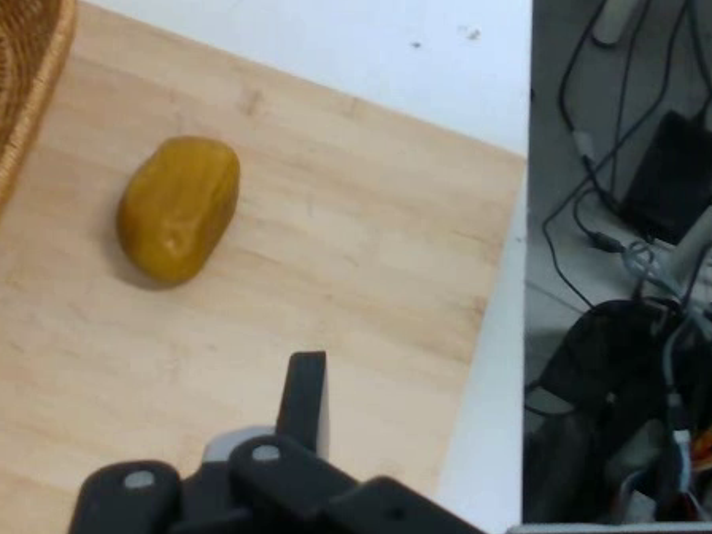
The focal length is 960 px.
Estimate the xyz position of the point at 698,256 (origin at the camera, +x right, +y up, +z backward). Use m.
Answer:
(0.444, 0.013, -1.240)

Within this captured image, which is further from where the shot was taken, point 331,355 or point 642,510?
point 642,510

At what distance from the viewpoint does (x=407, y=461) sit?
548 mm

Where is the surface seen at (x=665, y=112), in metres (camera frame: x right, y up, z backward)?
(0.501, 0.252, -1.554)

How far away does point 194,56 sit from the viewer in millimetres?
663

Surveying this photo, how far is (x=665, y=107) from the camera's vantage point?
156.0cm

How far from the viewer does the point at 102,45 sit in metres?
0.655

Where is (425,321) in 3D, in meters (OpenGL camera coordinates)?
(0.043, -0.034, -0.593)

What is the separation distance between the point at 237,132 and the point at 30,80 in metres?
0.131

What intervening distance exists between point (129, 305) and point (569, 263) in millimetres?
942

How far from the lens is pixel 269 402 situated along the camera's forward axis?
54.9 centimetres

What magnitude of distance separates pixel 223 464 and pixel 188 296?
43.8 centimetres

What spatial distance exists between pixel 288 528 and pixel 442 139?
1.816 ft

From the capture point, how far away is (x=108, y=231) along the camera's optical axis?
58.7 cm

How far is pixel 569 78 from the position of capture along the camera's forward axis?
61.44 inches

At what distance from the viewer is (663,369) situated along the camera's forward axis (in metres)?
1.044

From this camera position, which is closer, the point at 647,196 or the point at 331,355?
the point at 331,355

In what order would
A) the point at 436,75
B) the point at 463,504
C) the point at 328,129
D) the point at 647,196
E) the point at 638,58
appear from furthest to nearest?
the point at 638,58
the point at 647,196
the point at 436,75
the point at 328,129
the point at 463,504

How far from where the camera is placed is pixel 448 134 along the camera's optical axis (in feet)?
2.189

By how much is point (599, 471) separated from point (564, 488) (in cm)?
4.4

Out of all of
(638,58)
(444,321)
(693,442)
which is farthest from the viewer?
(638,58)

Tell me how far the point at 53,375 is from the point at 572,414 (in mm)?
700

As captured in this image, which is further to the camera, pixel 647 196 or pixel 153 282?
pixel 647 196
